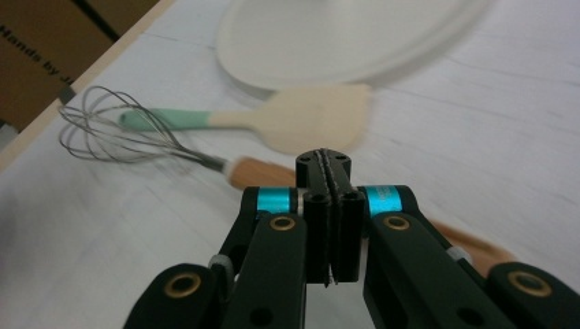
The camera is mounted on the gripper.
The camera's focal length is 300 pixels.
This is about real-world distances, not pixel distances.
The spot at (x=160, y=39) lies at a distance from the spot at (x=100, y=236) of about 226 mm.
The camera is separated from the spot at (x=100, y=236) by 193 mm.
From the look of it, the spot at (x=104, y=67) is 343 mm from the camera.
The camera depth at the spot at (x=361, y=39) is 182 mm.
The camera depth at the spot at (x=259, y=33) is 230 mm.
